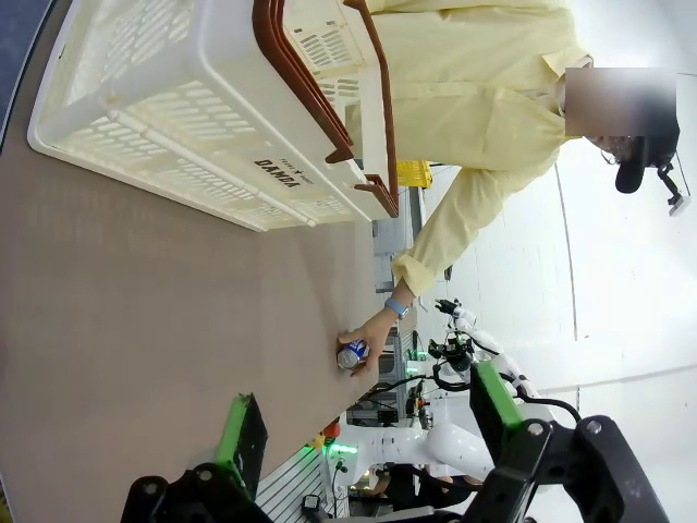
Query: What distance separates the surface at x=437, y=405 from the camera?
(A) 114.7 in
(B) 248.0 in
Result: (A)
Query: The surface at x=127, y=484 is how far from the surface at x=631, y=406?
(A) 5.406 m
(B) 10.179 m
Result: (A)
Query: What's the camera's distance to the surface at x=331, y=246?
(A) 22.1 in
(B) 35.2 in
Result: (B)
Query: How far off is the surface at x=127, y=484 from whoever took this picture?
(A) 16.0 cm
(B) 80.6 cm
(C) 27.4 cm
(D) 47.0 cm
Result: (C)
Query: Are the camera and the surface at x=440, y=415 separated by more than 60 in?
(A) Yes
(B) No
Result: (A)
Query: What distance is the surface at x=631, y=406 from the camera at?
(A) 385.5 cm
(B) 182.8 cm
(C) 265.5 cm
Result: (A)
